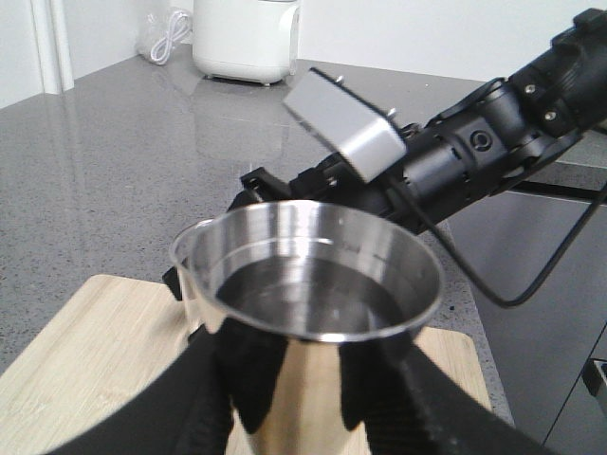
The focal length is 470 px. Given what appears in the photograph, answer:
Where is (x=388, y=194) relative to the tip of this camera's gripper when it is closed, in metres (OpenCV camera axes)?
(0.048, -0.041, 0.146)

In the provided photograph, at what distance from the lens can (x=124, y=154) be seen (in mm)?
577

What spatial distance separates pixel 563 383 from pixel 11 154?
1038 millimetres

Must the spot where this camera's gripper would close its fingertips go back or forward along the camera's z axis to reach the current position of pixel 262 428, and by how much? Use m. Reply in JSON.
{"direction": "back", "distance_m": 0.033}

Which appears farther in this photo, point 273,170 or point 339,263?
point 273,170

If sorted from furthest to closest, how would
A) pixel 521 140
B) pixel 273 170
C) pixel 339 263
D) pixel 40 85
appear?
pixel 40 85 → pixel 273 170 → pixel 521 140 → pixel 339 263

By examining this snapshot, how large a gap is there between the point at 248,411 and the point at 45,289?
0.320m

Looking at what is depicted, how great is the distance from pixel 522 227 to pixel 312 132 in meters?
0.692

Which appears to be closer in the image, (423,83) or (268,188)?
(268,188)

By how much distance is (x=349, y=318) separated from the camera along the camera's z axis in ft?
0.321

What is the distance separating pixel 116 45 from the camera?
0.951 meters

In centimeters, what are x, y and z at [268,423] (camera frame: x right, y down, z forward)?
(-0.6, 3.7, 8.1)

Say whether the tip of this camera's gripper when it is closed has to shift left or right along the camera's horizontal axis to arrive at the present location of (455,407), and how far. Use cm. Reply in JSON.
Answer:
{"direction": "right", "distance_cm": 2.4}

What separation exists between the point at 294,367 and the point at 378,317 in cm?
3.2

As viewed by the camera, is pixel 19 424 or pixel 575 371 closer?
pixel 19 424

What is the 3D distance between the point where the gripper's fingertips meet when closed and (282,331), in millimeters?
54

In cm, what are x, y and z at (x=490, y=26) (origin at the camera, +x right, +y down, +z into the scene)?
(46.5, -45.4, 117.5)

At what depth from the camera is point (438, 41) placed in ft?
3.936

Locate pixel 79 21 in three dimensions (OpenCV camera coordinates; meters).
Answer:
(-0.390, -0.325, 0.818)

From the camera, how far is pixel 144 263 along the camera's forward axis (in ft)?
1.273

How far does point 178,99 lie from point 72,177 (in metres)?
0.337

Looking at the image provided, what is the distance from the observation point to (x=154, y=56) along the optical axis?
0.999m

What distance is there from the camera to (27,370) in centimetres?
25.9

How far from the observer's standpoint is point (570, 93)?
271 mm

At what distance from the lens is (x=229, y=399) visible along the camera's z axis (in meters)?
0.095

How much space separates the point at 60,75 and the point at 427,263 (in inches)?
32.56

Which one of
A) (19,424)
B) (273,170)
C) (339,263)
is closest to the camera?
(339,263)
